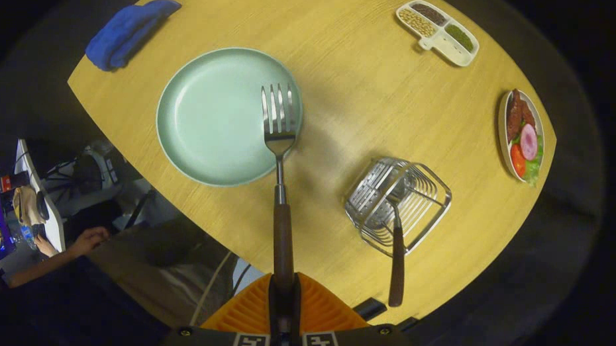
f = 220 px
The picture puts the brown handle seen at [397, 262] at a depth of 0.184 meters.
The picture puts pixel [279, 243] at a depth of 0.137 meters.
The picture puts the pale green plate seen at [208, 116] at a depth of 0.269 meters.
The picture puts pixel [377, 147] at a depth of 0.278 meters.
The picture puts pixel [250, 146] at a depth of 0.274 meters.
